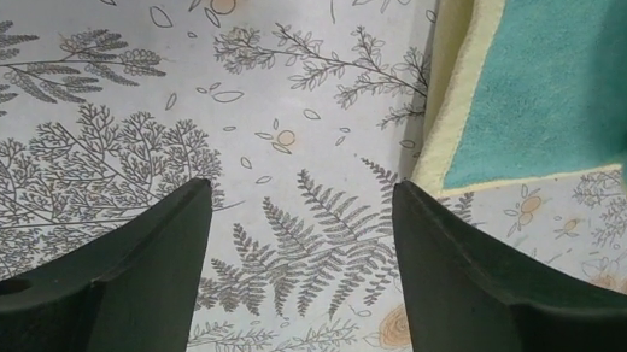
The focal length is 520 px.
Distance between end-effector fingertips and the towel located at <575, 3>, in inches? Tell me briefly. Approximately 5.6 in.
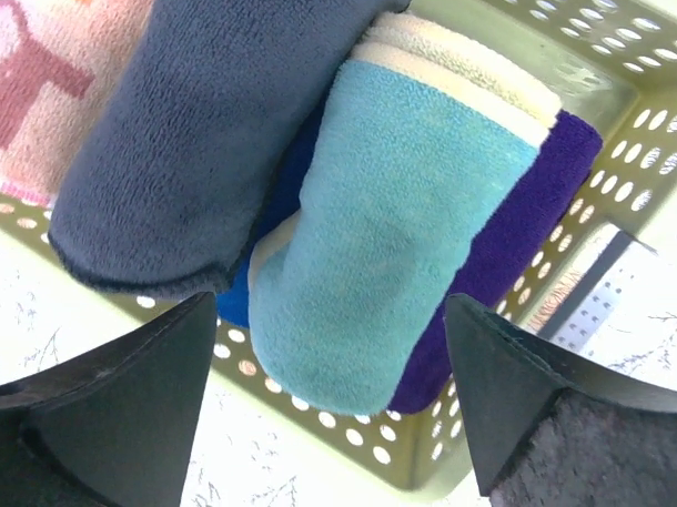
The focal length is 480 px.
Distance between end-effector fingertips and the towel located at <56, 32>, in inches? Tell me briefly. Approximately 5.0 in.
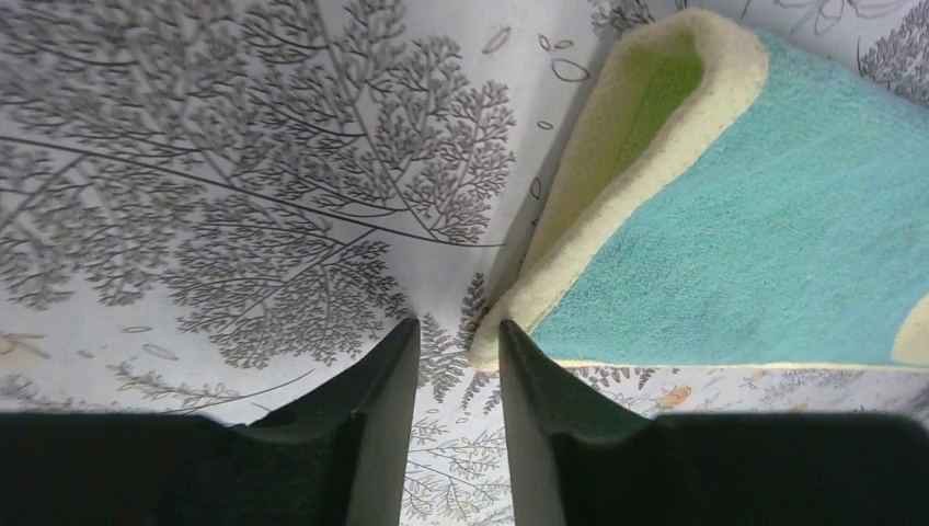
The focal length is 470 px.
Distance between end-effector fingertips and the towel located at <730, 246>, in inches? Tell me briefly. Approximately 4.0 in.
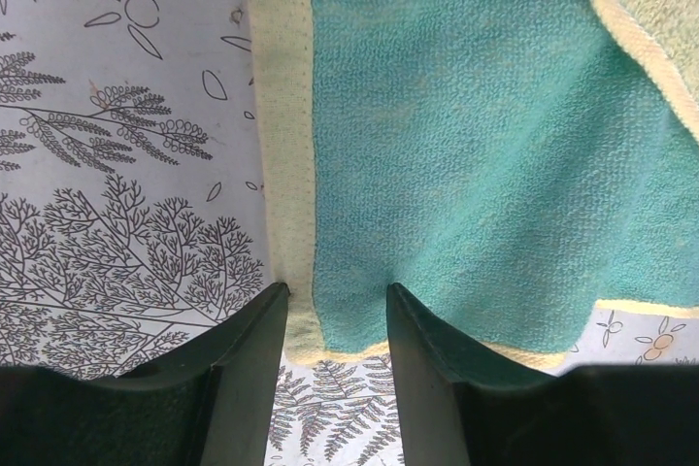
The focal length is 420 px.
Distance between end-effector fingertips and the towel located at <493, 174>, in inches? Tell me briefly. Approximately 2.7 in.
